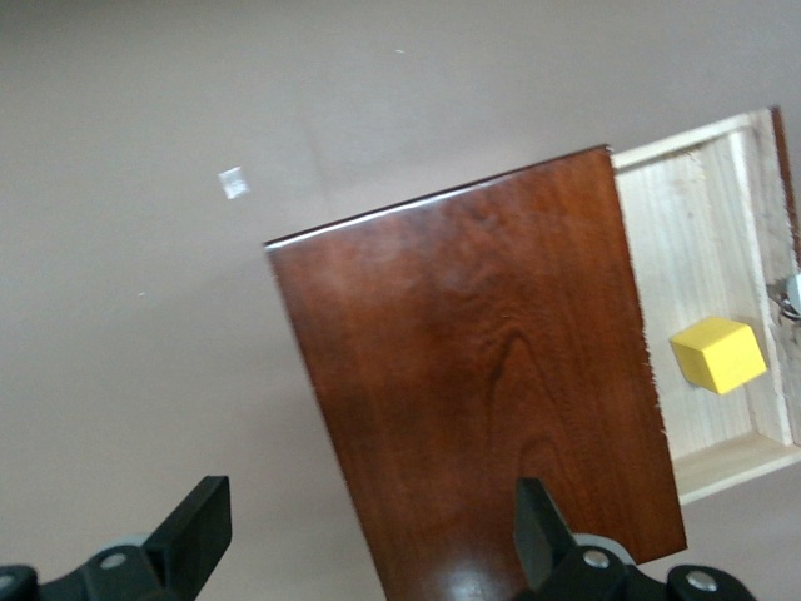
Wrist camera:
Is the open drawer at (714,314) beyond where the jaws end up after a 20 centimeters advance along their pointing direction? yes
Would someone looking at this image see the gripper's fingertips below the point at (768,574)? no
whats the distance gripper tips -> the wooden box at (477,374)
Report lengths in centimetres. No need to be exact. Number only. 21
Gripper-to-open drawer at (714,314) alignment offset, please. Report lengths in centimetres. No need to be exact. 31 to the right, 3 up
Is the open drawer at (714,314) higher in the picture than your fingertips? yes
